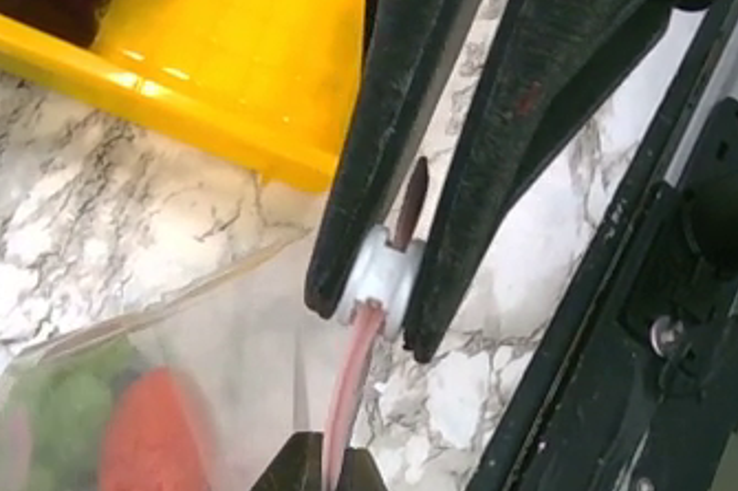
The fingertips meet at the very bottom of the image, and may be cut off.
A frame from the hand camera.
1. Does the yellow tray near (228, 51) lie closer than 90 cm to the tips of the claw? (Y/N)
Y.
